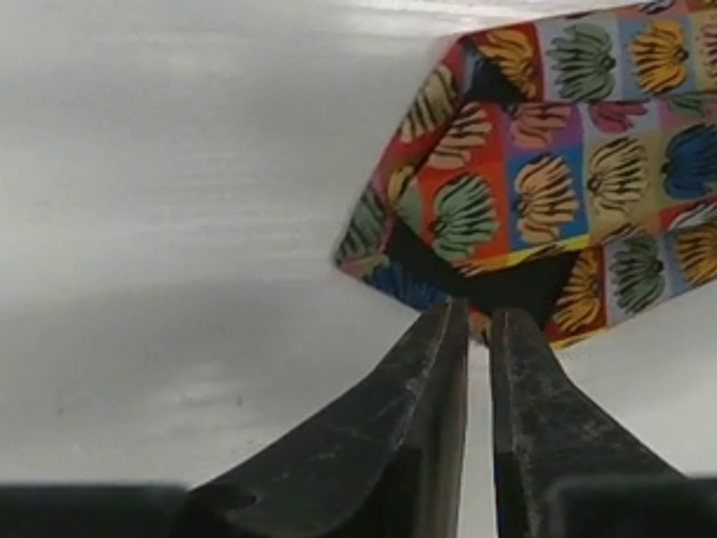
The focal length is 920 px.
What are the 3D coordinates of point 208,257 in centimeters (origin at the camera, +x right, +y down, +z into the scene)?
(-2.8, -0.2, 18.3)

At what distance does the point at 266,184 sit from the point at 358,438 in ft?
0.318

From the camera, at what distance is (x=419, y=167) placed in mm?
190

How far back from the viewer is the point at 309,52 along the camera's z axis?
18.3 centimetres

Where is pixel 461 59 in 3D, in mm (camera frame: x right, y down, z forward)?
(22, -44, 191)

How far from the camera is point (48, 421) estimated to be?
17.8cm

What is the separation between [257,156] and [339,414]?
0.302ft

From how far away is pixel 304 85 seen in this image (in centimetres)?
18.4

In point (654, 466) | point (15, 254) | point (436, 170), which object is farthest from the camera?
point (436, 170)

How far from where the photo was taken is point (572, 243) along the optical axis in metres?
0.201

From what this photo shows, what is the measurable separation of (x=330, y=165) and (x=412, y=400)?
93 mm

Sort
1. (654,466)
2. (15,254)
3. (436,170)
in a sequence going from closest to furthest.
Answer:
(654,466) → (15,254) → (436,170)

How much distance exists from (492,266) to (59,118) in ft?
0.292

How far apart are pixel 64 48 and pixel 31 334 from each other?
0.050 meters

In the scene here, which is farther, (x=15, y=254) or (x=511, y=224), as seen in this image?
(x=511, y=224)

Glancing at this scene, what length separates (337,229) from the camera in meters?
0.192

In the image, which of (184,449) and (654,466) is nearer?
(654,466)

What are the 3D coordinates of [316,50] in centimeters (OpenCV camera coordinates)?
(-0.8, -4.3, 18.3)

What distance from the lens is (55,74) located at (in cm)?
16.7

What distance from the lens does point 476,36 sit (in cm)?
19.1

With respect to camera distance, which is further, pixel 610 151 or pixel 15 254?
pixel 610 151

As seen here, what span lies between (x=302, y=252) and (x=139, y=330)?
34 millimetres

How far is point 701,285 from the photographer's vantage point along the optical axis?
0.236 m
